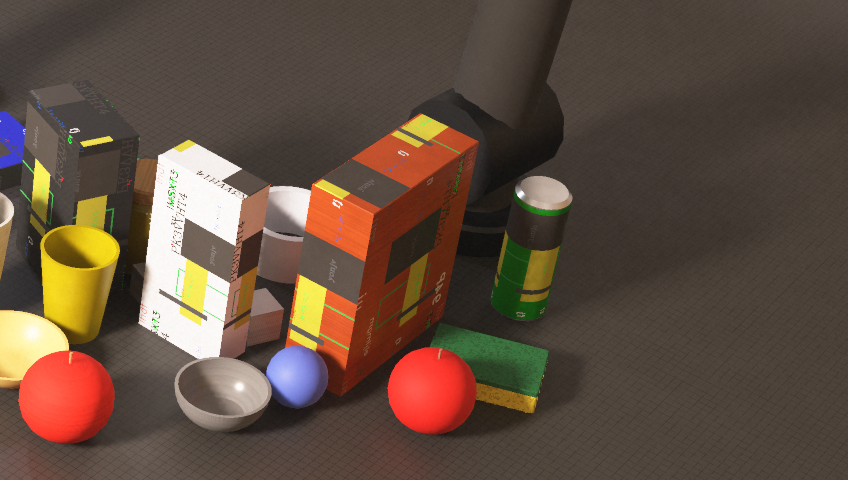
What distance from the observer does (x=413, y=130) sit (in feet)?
6.824

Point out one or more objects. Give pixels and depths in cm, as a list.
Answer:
- bowl (222, 393): 203.5 cm
- can (531, 248): 215.4 cm

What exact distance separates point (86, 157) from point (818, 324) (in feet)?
2.409

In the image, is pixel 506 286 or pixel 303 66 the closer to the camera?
pixel 506 286

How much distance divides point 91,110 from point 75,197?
0.080 m

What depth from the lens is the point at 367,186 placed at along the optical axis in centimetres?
199.3

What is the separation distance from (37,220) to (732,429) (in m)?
0.652

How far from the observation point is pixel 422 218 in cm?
205.0

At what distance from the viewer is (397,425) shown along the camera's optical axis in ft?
6.719

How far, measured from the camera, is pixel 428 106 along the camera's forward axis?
2.235 m

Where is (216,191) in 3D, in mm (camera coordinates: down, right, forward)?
(-41, -174, 1983)

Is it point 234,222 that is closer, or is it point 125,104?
point 234,222

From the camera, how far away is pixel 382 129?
2.448 m

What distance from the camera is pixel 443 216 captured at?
208.8 centimetres

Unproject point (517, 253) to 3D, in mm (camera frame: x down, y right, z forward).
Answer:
(12, 86, 2163)

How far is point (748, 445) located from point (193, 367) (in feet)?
1.640

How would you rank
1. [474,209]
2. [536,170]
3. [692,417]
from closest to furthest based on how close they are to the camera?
[692,417], [474,209], [536,170]

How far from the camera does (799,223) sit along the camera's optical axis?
2431 millimetres
